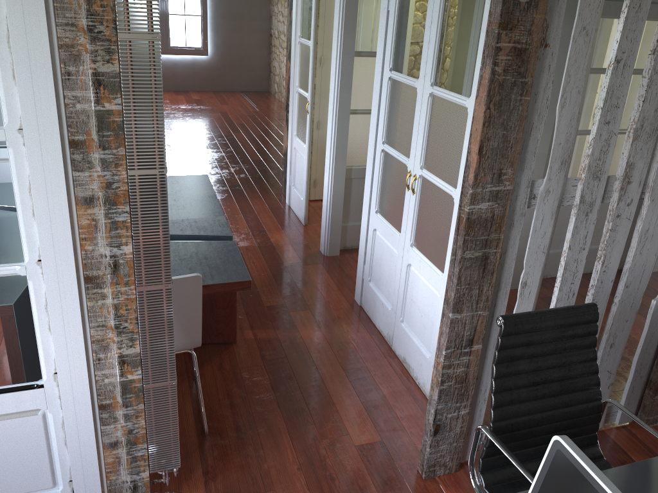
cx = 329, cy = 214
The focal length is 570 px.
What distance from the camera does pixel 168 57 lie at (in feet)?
35.3

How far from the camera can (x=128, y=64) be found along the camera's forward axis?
161cm

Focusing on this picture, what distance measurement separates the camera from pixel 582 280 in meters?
4.53

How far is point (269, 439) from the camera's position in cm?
274

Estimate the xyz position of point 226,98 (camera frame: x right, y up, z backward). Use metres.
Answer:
(-1.91, 2.17, -10.61)

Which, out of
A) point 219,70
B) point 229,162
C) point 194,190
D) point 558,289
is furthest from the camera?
point 219,70

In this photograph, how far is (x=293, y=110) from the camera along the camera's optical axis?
5292 millimetres

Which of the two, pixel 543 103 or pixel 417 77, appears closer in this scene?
pixel 543 103

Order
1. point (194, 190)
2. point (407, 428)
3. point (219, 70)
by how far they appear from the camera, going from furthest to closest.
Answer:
point (219, 70) → point (194, 190) → point (407, 428)

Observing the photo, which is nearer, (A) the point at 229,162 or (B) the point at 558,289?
(B) the point at 558,289

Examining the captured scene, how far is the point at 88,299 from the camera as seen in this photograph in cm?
184

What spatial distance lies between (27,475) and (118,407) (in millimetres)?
426

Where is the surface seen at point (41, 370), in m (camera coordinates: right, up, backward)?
(-0.97, -0.53, -1.93)

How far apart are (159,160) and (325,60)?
3832 millimetres

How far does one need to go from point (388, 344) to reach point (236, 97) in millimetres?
8132

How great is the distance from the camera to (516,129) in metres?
2.02

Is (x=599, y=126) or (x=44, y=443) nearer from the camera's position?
(x=44, y=443)

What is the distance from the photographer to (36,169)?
5.44ft

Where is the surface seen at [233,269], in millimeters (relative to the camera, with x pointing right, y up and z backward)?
(-492, -282, -2936)

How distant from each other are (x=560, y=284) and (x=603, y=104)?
78cm

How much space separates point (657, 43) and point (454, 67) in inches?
32.5

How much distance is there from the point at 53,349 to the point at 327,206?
281cm

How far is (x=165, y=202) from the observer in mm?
1781
